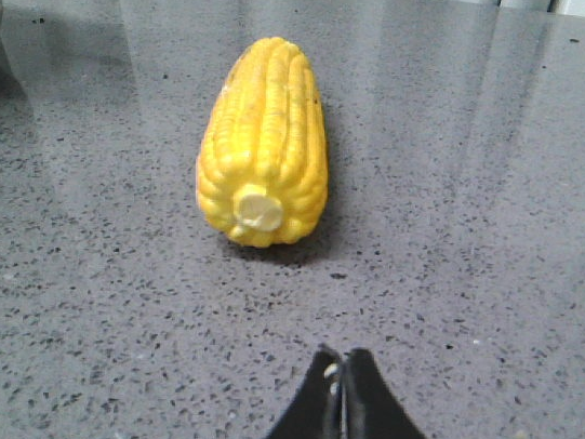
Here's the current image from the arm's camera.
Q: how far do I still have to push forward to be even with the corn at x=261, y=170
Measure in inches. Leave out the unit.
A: 3.2
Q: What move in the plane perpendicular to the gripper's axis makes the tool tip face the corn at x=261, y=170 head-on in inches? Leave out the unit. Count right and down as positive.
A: (-1.1, -1.2)
